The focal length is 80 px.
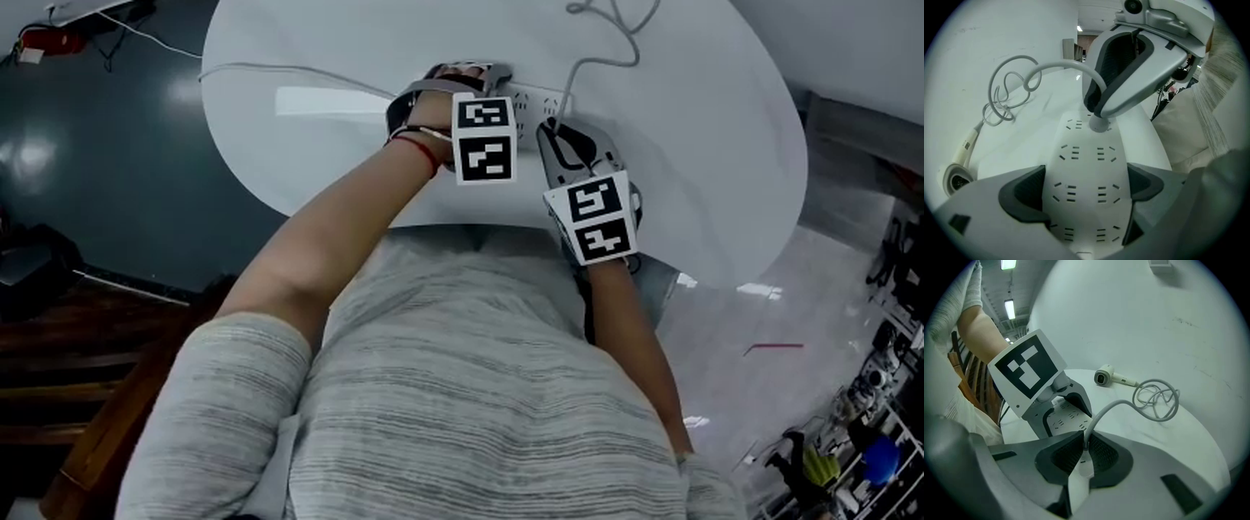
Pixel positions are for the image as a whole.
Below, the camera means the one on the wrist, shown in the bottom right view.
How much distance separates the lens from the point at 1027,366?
0.206ft

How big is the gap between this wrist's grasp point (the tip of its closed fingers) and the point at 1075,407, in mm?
95

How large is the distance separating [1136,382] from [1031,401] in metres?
0.370

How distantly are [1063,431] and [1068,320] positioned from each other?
0.779 meters

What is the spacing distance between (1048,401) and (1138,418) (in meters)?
0.228

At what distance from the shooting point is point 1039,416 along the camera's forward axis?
0.105m

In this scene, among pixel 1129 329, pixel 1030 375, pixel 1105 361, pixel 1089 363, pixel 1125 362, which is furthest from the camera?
pixel 1089 363

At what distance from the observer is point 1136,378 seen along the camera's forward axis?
336 millimetres

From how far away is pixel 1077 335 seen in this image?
1.683 feet

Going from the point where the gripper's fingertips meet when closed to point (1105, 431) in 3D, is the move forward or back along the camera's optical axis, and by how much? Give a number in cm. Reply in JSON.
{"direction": "forward", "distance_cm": 6.2}

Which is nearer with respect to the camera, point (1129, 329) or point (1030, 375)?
point (1030, 375)

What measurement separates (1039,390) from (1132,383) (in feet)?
1.129

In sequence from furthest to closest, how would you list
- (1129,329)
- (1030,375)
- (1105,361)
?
(1105,361)
(1129,329)
(1030,375)

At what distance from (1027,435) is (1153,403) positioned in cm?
40.4

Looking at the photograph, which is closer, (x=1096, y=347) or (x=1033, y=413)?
(x=1033, y=413)

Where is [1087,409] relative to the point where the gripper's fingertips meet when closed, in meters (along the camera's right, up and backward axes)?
(0.006, 0.006, -0.077)

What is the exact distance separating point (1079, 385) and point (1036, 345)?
0.365 ft

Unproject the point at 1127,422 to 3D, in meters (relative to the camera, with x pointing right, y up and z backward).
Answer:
(0.106, -0.085, -0.183)

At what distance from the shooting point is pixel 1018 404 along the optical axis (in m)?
0.061

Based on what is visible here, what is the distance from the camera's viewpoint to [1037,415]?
10.2 centimetres

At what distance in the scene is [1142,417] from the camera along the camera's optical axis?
189 millimetres

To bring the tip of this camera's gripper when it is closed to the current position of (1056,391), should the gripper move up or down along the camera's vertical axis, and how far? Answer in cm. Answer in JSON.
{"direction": "up", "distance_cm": 5.1}

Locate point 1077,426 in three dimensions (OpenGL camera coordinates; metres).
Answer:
(-0.022, -0.076, -0.155)

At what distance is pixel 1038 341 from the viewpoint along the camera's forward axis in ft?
0.212

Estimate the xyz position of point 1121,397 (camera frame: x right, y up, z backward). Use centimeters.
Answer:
(12.4, -2.3, -26.8)

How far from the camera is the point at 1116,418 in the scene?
0.197m

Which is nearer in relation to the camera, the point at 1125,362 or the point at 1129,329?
the point at 1129,329
